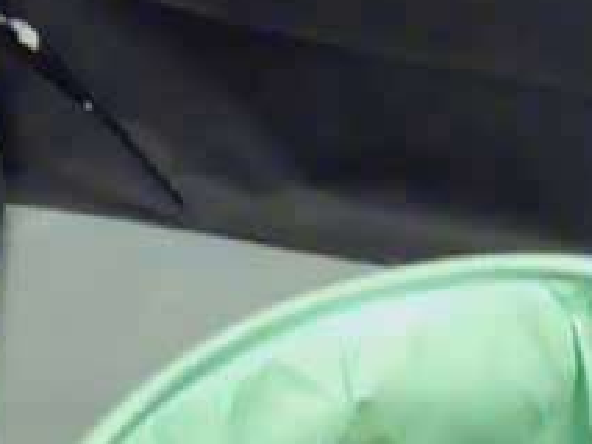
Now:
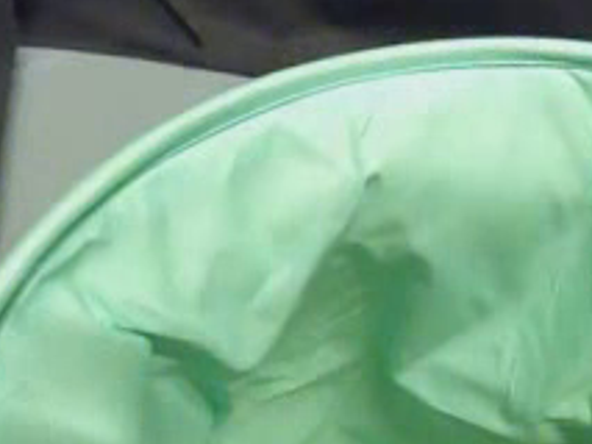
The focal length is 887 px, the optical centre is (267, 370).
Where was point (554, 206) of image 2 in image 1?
[532, 410]
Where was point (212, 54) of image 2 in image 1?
[195, 215]
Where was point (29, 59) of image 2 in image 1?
[16, 219]
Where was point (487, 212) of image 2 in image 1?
[469, 422]
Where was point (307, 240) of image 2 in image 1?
out of view
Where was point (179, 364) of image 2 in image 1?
out of view
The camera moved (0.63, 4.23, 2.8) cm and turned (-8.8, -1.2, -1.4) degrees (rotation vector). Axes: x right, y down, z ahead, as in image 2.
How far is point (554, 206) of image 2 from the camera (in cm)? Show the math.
In image 1: (532, 410)
Lens distortion: too large to triangulate
Depth ≈ 35.7 cm
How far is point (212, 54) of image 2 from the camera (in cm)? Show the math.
In image 1: (195, 215)
Lens distortion: too large to triangulate
Depth ≈ 101.0 cm
